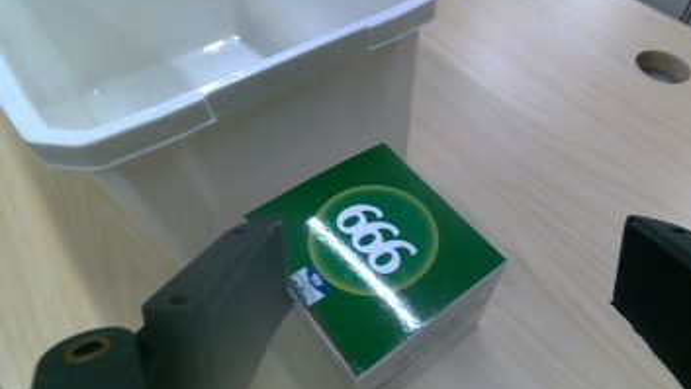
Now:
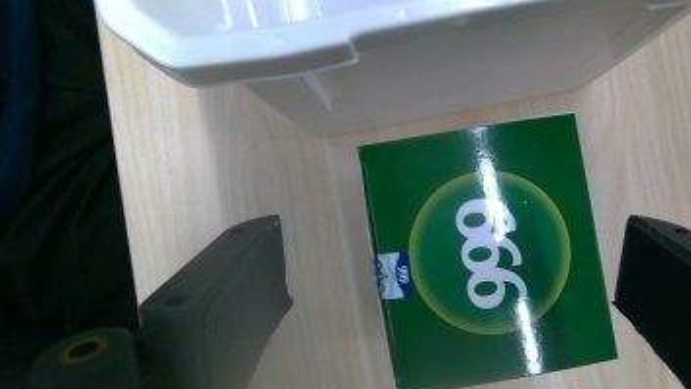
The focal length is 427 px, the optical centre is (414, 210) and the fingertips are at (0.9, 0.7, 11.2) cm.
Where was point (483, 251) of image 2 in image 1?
[368, 236]
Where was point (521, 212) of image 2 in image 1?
[383, 203]
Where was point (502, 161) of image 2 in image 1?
[353, 180]
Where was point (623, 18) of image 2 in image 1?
[370, 65]
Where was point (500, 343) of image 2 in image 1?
[415, 291]
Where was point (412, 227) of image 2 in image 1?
[307, 245]
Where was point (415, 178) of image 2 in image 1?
[296, 215]
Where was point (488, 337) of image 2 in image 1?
[403, 291]
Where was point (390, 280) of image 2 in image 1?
[308, 289]
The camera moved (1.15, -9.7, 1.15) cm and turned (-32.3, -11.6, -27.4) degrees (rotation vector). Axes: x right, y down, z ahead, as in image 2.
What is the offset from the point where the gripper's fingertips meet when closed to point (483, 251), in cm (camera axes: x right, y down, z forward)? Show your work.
Match in image 1: (368, 236)
Lens distortion: small
With the camera's turn undone = (368, 236) rotated by (32.3, 11.6, 27.4) degrees = (510, -22)
Parallax in y = -22 - 251 = -273 px
Pixels from centre = -22 - 210 = -232 px
Depth = (focal length * move down - pixels from centre * move ahead) / parallax = (427 * (-9.7) - (-232) * 1.15) / (-273) = (-4141.9 - (-266.8)) / (-273) = -3875.1 / (-273) = 14.2 cm
Right of the camera = (x - centre x) * depth / focal length = (483 - 414) * 14.2 / 427 = 2.3 cm
Down from the camera = (y - centre y) * depth / focal length = (251 - 210) * 14.2 / 427 = 1.4 cm
Offset = (right, down, depth) - fingertips = (2.3, 1.4, 14.2) - (0.9, 0.7, 11.2) = (1.4, 0.7, 3.0) cm
Between the fingers? no
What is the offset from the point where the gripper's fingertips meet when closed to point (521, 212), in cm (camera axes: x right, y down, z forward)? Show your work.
Match in image 1: (383, 203)
Lens distortion: small
With the camera's turn undone = (383, 203) rotated by (32.3, 11.6, 27.4) degrees = (546, -55)
Parallax in y = -55 - 212 = -267 px
Pixels from centre = -55 - 210 = -265 px
Depth = (focal length * move down - pixels from centre * move ahead) / parallax = (427 * (-9.7) - (-265) * 1.15) / (-267) = (-4141.9 - (-304.75)) / (-267) = -3837.15 / (-267) = 14.4 cm
Right of the camera = (x - centre x) * depth / focal length = (521 - 414) * 14.4 / 427 = 3.6 cm
Down from the camera = (y - centre y) * depth / focal length = (212 - 210) * 14.4 / 427 = 0.1 cm
Offset = (right, down, depth) - fingertips = (3.6, 0.1, 14.4) - (0.9, 0.7, 11.2) = (2.7, -0.6, 3.2) cm
Between the fingers? no
